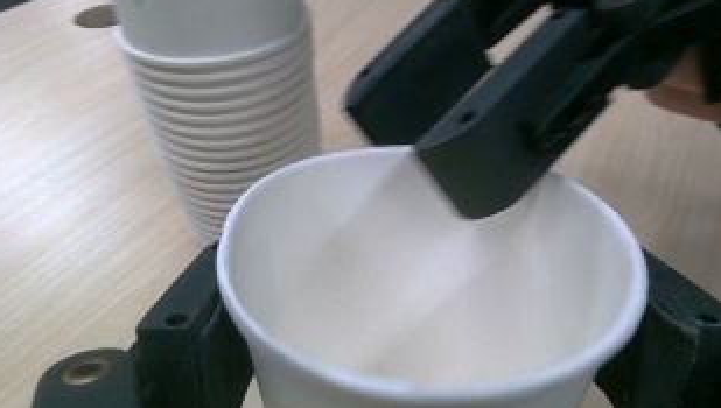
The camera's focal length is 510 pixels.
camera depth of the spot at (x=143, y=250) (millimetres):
246
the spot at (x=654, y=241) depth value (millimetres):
247
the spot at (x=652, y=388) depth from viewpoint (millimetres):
73
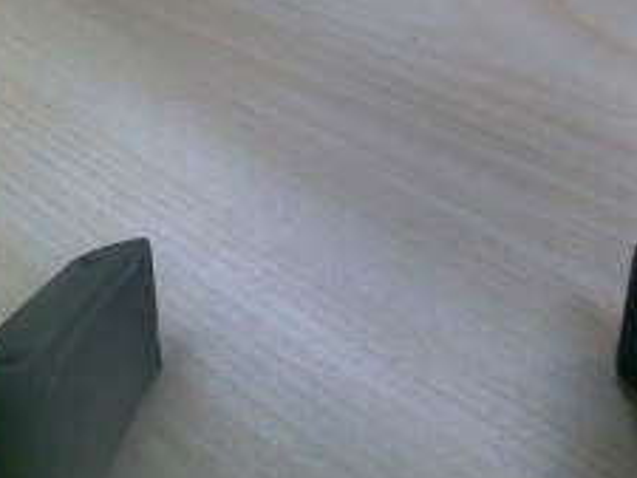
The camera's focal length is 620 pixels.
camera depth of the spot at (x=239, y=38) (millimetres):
140
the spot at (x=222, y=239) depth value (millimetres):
115
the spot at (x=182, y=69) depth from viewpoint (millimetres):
136
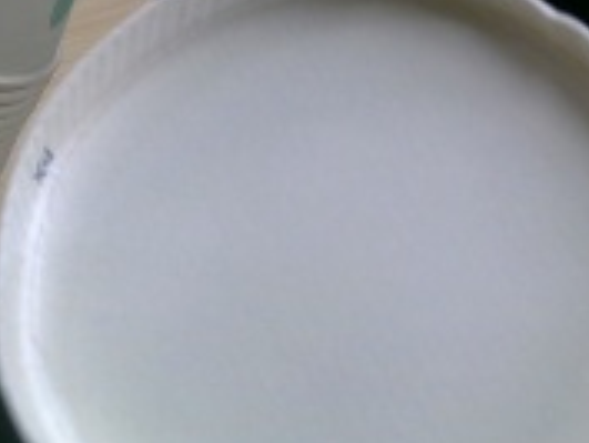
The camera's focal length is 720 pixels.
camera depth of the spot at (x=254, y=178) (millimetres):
77
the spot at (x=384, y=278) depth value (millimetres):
73
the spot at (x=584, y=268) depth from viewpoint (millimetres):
71
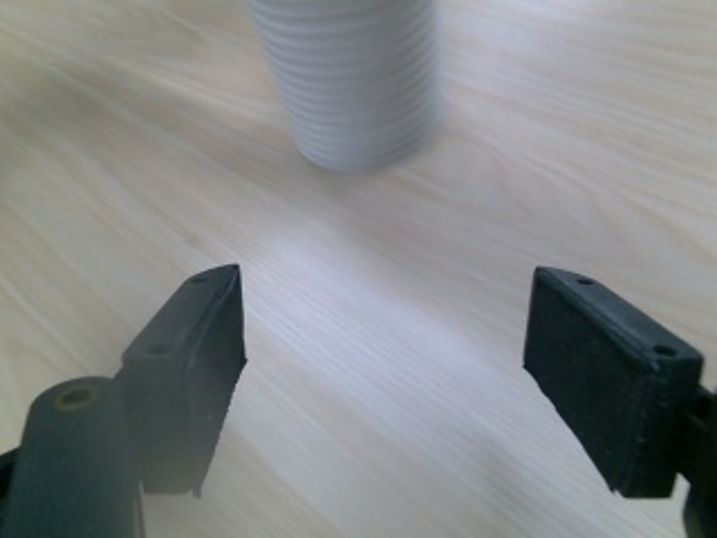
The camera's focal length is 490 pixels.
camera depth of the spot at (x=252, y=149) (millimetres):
234
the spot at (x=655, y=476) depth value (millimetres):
74
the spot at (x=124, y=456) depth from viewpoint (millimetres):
55
